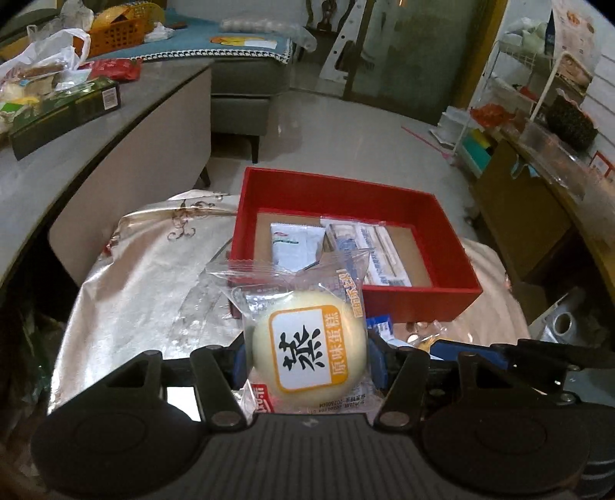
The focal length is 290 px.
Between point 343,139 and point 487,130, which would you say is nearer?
point 487,130

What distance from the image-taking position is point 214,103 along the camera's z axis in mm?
718

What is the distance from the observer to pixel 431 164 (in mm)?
1226

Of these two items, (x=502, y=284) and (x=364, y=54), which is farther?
(x=364, y=54)

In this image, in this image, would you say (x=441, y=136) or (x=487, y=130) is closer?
(x=487, y=130)

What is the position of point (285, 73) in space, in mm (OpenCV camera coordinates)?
(-72, -565, 691)

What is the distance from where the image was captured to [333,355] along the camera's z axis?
0.388ft

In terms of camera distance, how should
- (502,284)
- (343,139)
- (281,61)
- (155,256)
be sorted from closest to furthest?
(155,256) < (502,284) < (281,61) < (343,139)

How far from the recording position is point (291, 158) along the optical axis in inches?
40.10

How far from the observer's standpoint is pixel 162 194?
0.484 meters

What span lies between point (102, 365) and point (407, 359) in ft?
0.948

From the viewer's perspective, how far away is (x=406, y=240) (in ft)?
1.403

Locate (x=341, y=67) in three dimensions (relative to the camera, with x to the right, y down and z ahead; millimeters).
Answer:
(241, -1520, 1779)

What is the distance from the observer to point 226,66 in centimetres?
62.8

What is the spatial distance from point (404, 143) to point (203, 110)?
42.16 inches

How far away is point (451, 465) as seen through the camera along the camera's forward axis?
0.133ft

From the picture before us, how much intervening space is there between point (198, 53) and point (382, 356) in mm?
865

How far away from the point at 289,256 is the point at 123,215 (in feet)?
0.845

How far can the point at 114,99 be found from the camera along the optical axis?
0.298 m

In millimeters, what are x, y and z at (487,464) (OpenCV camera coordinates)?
(35, 39, 38)

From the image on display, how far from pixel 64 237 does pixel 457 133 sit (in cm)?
175.7

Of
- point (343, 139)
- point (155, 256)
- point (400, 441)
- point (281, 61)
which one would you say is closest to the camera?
point (400, 441)

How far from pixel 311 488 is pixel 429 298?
28.0 centimetres
